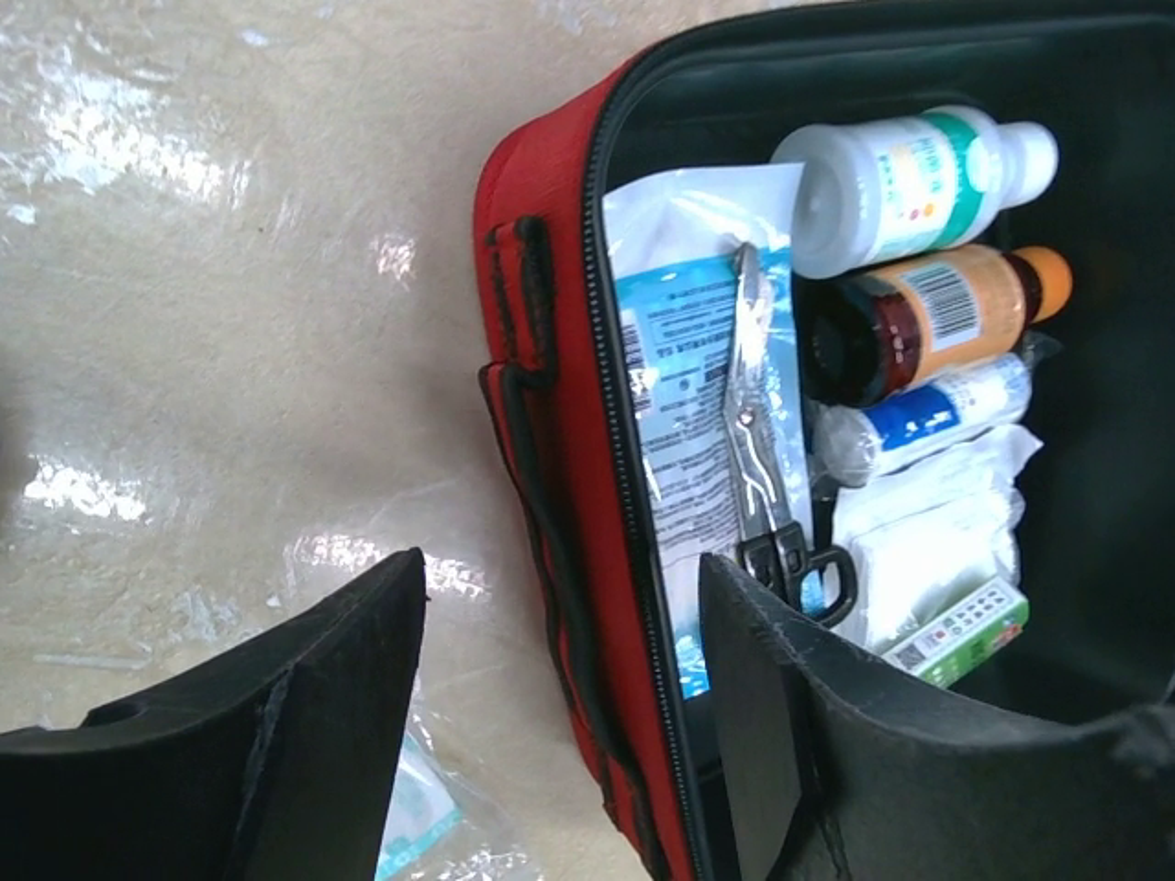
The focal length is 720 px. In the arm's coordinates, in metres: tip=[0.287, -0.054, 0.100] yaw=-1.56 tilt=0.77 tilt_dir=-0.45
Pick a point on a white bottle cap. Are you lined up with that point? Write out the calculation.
White bottle cap: at (1030, 145)
Going straight down, the gripper lands at: (461, 481)
Offset right in the image ≈ 0.185 m
Offset up in the image ≈ 0.110 m
Image right, in the arm's axes = (cos(yaw), sin(yaw)) = (cos(-1.56), sin(-1.56)) = (0.011, -1.000)
Image up, in the arm's axes = (-sin(yaw), cos(yaw)) = (1.000, 0.011)
Move = offset right × image right + offset up × image up = 0.185 × (0.011, -1.000) + 0.110 × (1.000, 0.011) = (0.112, -0.184) m
Goal = tip + move = (0.287, -0.054) + (0.112, -0.184) = (0.399, -0.238) m
Length of the move = √(0.112² + (-0.184)²) = 0.215 m
Lined up (within 0.02 m)? 0.215 ≥ 0.02, so no
